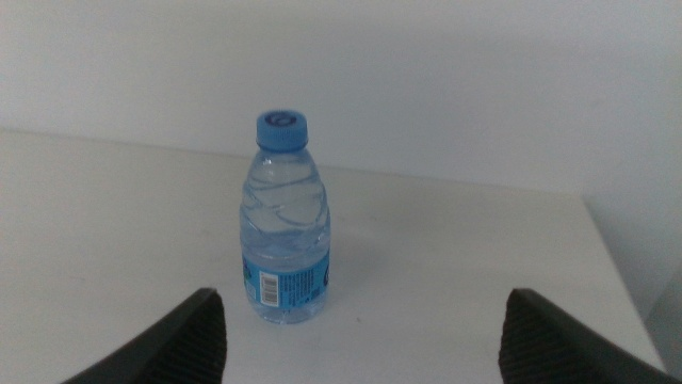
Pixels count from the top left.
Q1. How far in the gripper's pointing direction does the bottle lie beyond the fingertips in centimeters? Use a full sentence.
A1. In the pointing direction, the distance still to close between the jaws and the bottle is 18.9 cm.

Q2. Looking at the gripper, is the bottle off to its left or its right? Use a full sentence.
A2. To grasp the bottle, the jaws have to slide left.

